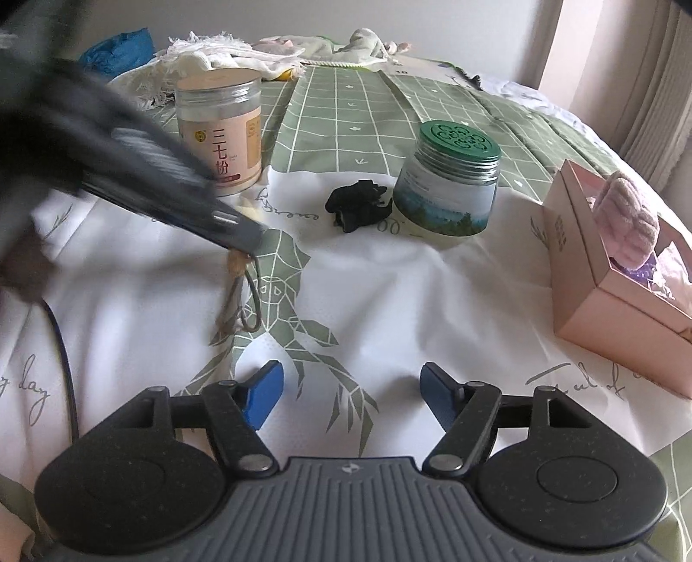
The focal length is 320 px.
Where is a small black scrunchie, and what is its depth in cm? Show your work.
Position in the image: (359, 204)
Opposite edges: (351, 184), (366, 226)
Size in pixels = sqrt((366 - 351)^2 + (226 - 184)^2) = 45 px
Real size: about 3.5 cm
Distance = focal length * real size / size in pixels = 320 * 3.5 / 45 = 24.9 cm
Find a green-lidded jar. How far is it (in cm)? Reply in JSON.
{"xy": [450, 186], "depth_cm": 21.1}
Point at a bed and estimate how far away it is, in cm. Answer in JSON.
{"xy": [432, 277], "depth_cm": 21.2}
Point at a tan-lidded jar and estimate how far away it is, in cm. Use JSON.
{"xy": [219, 130], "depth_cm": 21.0}
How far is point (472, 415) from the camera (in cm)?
7.3
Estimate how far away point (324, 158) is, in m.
0.309
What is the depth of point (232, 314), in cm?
17.5
